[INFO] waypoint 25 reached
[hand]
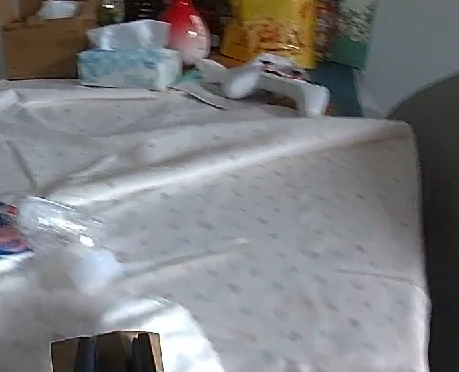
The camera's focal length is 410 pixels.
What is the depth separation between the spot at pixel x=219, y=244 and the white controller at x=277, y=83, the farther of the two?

Around 10.3 inches.

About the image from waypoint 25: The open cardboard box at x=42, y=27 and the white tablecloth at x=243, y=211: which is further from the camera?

The open cardboard box.

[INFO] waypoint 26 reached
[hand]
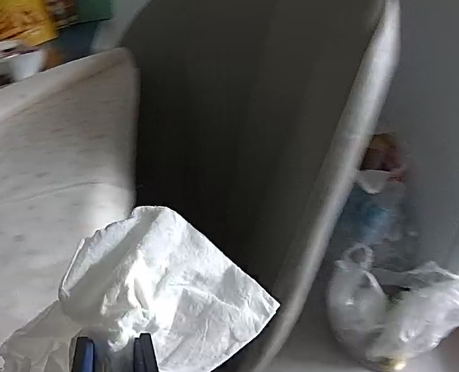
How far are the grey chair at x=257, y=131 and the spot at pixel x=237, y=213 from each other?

Around 4.4 inches.

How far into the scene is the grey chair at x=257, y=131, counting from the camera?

Around 18.5 inches.

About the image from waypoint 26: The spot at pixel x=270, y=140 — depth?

Around 16.9 inches.

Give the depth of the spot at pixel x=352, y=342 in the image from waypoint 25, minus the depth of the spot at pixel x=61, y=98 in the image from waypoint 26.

-8.9 inches.

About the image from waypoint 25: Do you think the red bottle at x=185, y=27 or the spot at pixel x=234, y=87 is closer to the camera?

The spot at pixel x=234, y=87.

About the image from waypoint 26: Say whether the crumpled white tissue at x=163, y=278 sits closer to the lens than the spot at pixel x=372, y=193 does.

Yes.

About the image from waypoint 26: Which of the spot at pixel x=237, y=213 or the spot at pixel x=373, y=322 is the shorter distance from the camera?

The spot at pixel x=237, y=213.

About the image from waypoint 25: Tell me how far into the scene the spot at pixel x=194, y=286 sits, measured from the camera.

Around 11.2 inches.

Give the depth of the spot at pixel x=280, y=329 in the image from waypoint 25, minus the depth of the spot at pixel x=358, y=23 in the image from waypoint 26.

-2.8 inches.

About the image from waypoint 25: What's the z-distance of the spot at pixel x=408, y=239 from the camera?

Around 14.6 inches.

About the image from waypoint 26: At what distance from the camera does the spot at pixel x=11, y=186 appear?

Around 12.8 inches.

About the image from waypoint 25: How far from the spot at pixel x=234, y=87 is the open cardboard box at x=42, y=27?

Around 13.3 inches.

